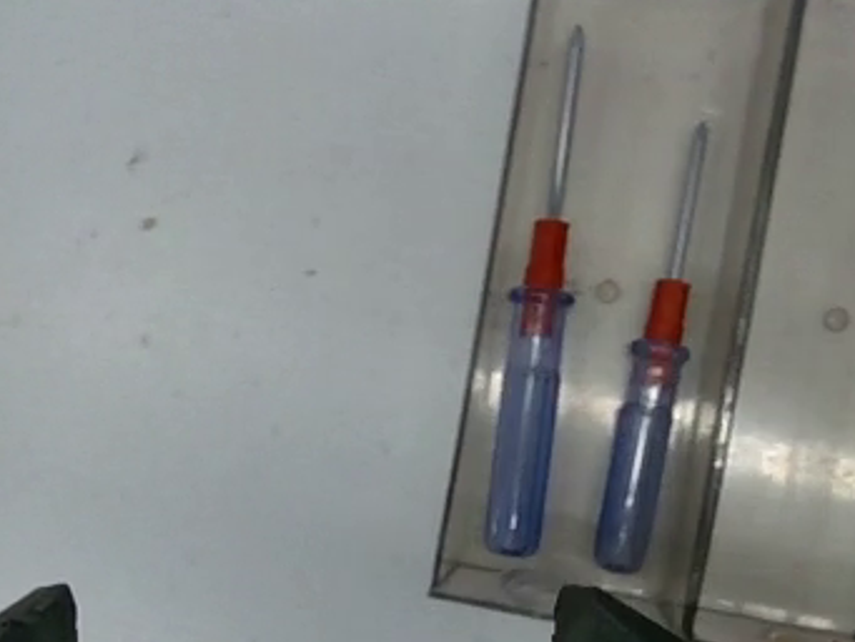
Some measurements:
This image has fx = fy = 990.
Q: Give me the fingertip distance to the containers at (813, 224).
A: 11.1 in
